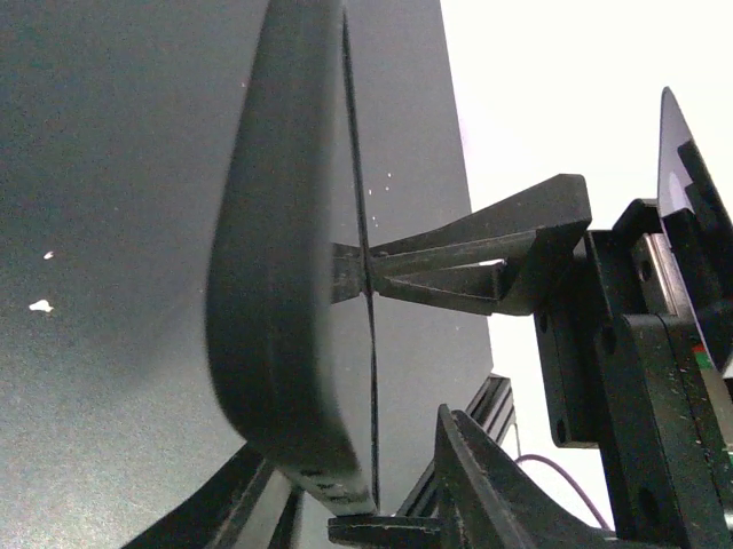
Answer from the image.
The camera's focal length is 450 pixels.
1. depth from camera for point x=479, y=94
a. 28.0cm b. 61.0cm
b
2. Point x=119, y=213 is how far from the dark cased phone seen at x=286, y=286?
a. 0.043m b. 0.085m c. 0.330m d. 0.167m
d
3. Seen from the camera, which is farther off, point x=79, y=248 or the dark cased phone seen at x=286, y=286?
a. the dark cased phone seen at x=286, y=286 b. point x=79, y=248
b
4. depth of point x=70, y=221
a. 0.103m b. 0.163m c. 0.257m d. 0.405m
b
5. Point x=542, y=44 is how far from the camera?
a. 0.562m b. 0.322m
a
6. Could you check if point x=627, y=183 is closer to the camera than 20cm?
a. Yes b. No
b
